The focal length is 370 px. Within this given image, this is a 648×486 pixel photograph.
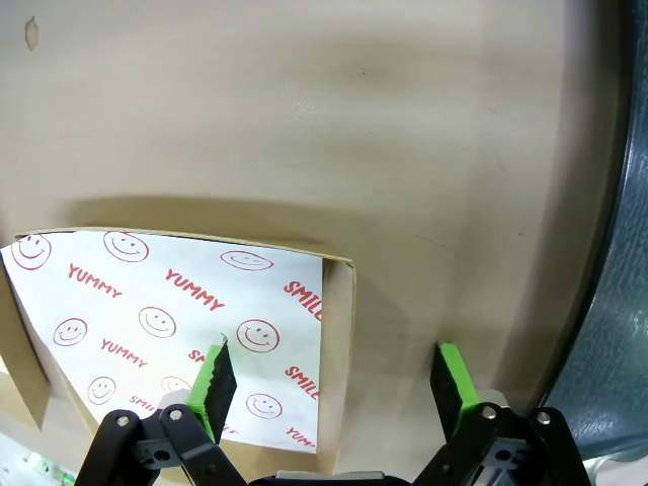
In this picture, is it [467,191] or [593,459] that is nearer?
[467,191]

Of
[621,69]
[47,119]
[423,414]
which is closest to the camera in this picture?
[621,69]

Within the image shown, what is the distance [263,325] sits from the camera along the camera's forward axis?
0.456ft

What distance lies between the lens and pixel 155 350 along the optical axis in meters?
0.151

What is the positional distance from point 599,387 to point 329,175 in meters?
0.167

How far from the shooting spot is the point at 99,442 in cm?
7.1

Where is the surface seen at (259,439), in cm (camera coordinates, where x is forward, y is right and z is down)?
(17.1, -3.6, 9.8)

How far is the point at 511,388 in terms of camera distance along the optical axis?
14.9 centimetres

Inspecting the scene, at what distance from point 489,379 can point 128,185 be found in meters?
0.169

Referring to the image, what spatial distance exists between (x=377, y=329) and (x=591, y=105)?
4.60 inches

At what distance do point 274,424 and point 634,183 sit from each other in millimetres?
188

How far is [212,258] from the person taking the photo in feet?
0.397

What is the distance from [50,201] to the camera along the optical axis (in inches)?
4.98

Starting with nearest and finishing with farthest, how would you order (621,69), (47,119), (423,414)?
(621,69)
(47,119)
(423,414)

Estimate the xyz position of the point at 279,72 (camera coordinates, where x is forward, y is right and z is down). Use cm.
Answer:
(10.3, -1.5, -5.5)

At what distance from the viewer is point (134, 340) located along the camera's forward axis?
14.9 centimetres

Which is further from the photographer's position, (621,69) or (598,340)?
(598,340)

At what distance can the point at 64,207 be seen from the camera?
0.127 m

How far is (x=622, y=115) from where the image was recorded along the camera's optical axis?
0.098 metres

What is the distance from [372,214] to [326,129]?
0.031 meters

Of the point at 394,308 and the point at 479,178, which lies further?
the point at 394,308

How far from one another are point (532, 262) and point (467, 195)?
3.9 cm

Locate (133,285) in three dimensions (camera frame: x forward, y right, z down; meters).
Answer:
(0.131, -0.078, 0.013)
